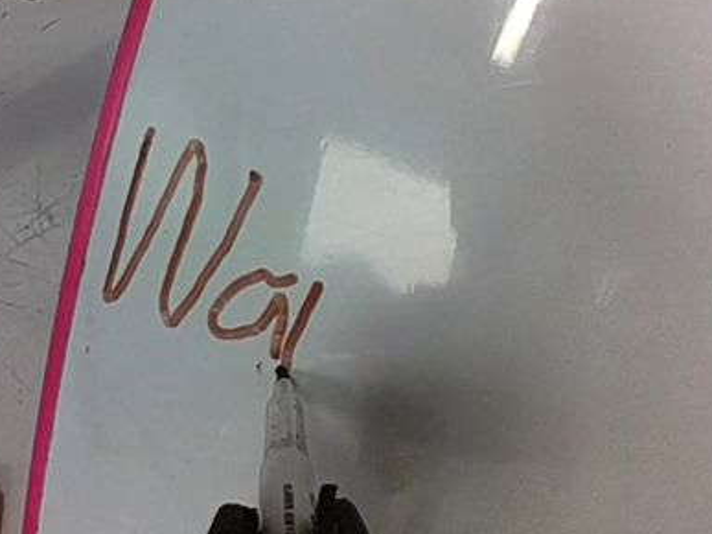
**Question:** Need the farther of point column 519, row 383 and the slim white-barrelled marker @ column 284, row 457 from the camera.
A) point column 519, row 383 B) the slim white-barrelled marker @ column 284, row 457
**Answer:** A

**Question:** Any idea how far point column 519, row 383 is from point column 488, row 78?
A) 2 inches B) 1 inch C) 3 inches
**Answer:** C

**Question:** Depth of point column 488, row 78 from the viewer?
A) 9 inches B) 5 inches
**Answer:** B

